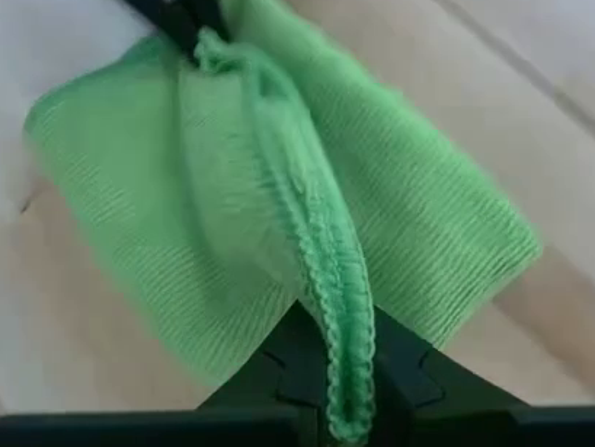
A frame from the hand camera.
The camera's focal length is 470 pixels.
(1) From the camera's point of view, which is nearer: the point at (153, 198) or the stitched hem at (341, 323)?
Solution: The stitched hem at (341, 323)
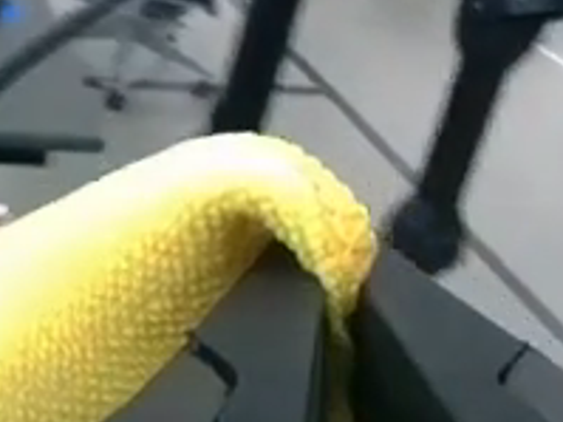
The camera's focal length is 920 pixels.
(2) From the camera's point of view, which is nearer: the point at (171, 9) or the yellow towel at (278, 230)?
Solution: The yellow towel at (278, 230)
